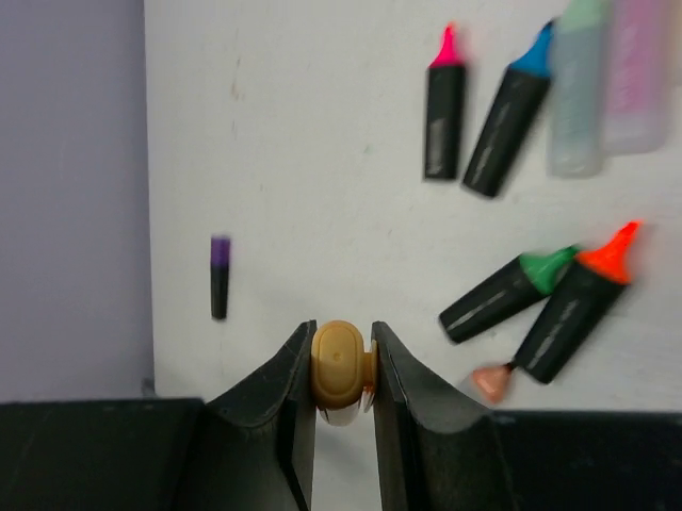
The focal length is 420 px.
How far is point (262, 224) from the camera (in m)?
0.454
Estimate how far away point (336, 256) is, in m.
0.370
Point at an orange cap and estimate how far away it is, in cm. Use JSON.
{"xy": [604, 261], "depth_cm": 20.5}
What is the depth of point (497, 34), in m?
0.252
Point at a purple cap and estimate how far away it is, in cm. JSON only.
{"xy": [218, 242], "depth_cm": 50.5}
